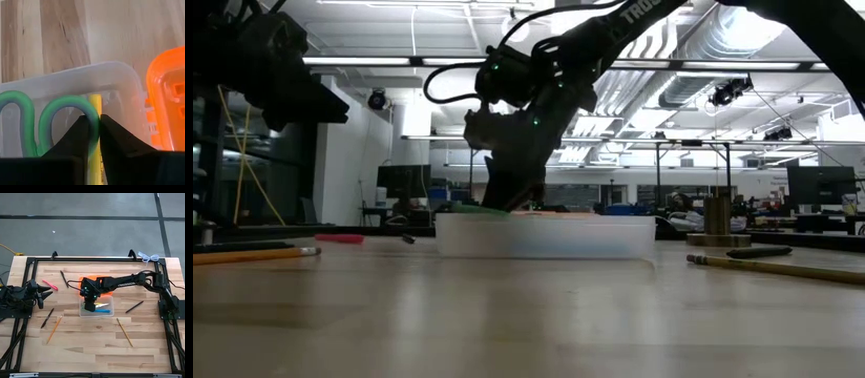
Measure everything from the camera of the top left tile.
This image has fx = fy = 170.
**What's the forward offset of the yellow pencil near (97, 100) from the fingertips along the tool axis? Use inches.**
0.6 in

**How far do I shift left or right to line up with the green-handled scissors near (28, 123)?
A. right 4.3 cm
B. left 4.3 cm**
B

